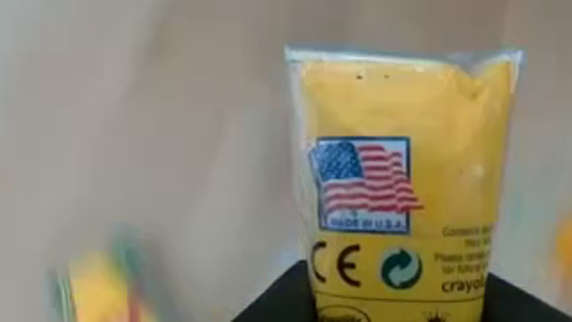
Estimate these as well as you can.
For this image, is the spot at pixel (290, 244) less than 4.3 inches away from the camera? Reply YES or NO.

NO

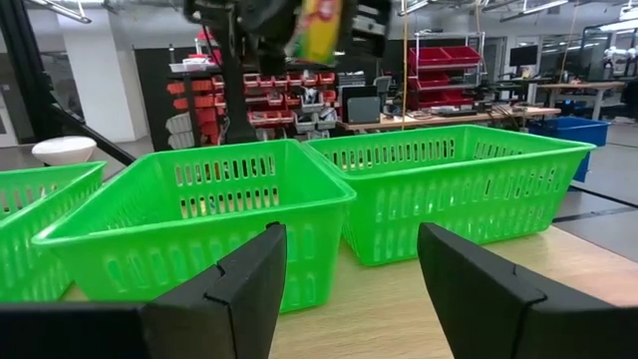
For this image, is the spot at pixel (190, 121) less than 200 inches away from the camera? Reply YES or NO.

YES

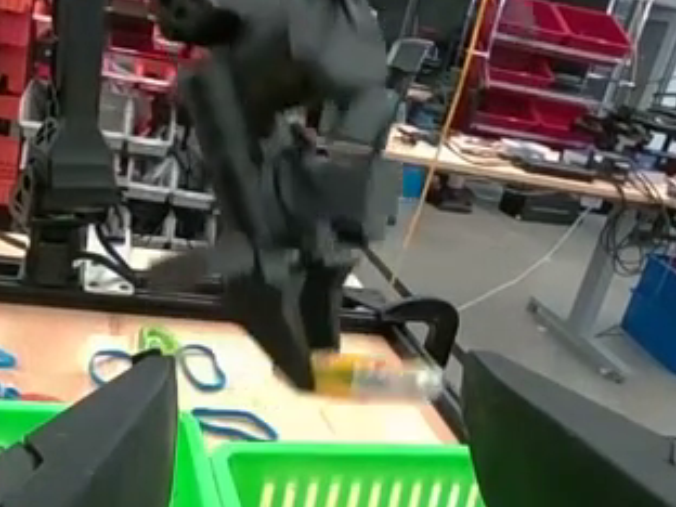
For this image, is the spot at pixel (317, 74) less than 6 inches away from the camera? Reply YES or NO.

NO

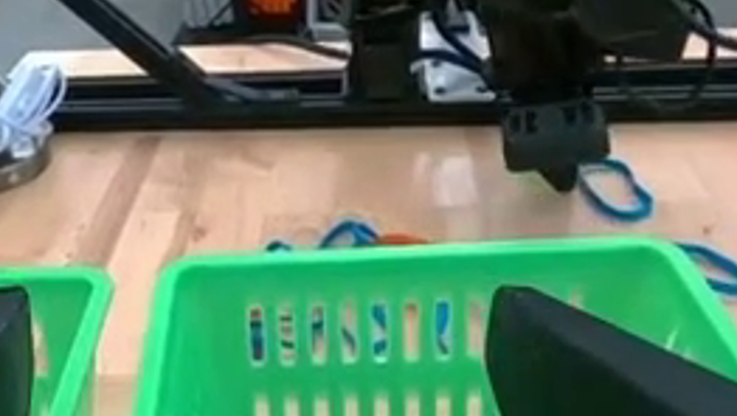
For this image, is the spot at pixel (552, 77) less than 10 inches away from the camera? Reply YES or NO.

NO

